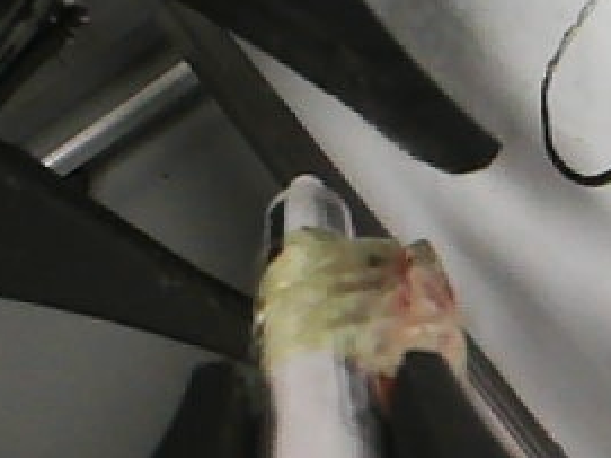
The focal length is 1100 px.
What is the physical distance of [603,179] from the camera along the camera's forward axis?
9.50 inches

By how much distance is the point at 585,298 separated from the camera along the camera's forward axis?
0.253 meters

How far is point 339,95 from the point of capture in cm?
18.7

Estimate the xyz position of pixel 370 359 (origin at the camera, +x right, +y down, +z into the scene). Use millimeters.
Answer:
(7, 13, 113)

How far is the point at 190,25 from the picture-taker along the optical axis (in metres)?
0.362

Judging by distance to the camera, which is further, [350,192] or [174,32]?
[174,32]

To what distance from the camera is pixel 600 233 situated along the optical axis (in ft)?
0.807

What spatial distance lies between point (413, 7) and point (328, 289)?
17.2cm

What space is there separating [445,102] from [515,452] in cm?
11.8

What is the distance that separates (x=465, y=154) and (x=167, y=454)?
110 mm

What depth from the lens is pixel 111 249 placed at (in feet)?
0.617

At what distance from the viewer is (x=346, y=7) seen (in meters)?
0.177

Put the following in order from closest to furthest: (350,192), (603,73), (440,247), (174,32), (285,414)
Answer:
(285,414)
(603,73)
(440,247)
(350,192)
(174,32)

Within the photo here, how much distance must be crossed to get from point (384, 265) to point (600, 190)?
5.05 inches

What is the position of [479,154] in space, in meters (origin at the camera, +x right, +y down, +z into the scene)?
(0.030, -0.013, 0.193)

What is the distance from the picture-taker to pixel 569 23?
0.241 meters

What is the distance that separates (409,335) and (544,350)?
155 millimetres

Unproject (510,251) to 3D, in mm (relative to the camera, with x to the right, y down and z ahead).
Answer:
(50, 5, 270)

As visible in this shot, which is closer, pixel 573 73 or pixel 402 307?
pixel 402 307

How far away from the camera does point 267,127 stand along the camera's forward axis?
0.338 m

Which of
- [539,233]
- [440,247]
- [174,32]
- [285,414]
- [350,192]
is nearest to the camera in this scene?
[285,414]

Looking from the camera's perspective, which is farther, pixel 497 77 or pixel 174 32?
pixel 174 32

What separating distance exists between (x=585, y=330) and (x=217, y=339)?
0.310ft
